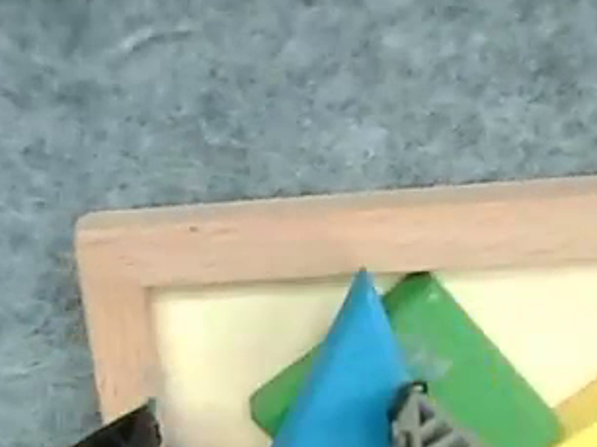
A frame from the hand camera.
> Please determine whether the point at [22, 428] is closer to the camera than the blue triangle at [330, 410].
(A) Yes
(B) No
(B)
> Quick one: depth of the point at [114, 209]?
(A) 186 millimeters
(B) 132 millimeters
(B)
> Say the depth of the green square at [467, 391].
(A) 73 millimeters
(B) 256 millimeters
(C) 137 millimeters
(C)
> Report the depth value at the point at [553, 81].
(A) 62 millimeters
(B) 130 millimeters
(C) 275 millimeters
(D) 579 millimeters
(B)
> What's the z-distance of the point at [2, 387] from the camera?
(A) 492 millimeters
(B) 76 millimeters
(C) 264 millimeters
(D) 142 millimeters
(D)
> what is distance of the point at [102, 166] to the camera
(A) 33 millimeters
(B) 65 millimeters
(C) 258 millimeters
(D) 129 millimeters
(D)
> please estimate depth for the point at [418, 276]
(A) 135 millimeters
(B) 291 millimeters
(A)
